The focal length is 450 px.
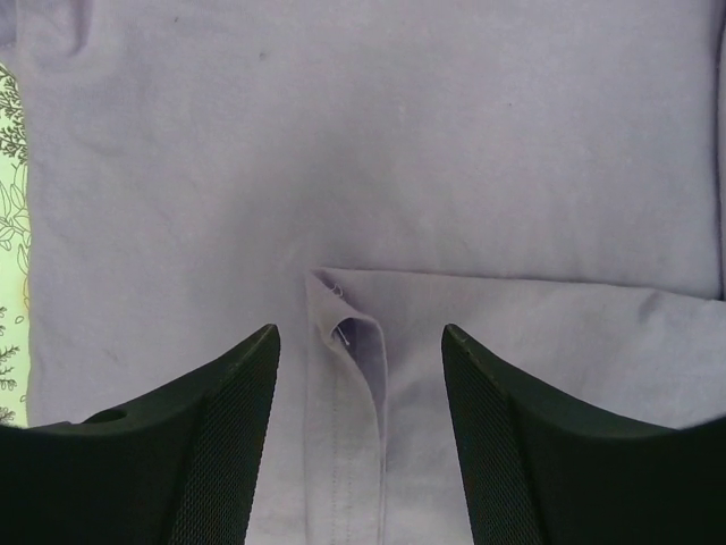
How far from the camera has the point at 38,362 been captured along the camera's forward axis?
0.203 m

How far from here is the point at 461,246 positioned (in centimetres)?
18.7

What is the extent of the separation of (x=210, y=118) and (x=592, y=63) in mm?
157

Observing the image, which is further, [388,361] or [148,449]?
[388,361]

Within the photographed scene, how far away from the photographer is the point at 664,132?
17.8 cm

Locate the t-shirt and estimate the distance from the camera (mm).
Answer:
(374, 148), 185 mm

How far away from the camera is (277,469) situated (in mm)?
203

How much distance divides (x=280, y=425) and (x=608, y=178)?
0.574 ft

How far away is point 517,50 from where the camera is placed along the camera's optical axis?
177 mm

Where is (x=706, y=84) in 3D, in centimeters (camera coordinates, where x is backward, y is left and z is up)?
(-17.5, -13.6, 7.6)

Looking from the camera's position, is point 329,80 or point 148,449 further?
point 329,80

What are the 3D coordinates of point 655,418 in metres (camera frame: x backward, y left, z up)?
(-0.191, -0.127, -0.061)

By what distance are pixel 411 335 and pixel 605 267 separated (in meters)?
0.086

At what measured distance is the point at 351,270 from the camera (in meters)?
0.190

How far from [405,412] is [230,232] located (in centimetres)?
11.0

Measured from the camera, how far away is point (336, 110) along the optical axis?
184 millimetres

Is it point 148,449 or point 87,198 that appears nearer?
point 148,449

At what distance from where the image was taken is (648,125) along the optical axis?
6.99 inches
